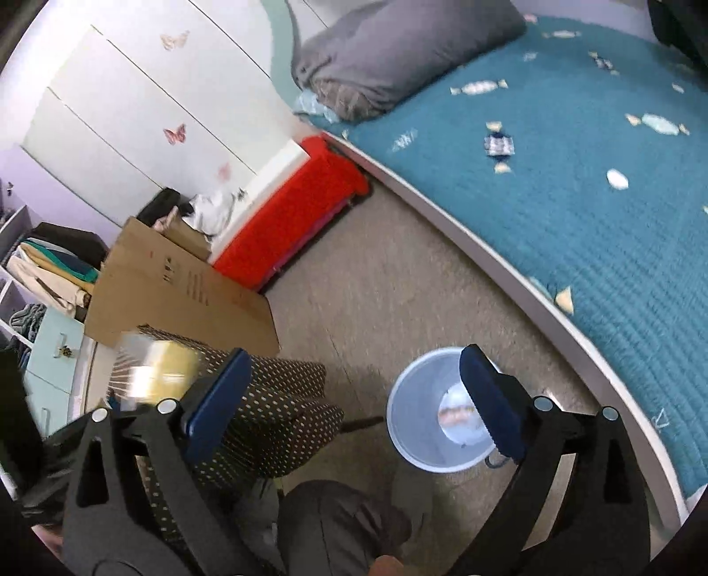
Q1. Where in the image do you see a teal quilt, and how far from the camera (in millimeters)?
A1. 575,200, 307 millimeters

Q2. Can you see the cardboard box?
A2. Yep.

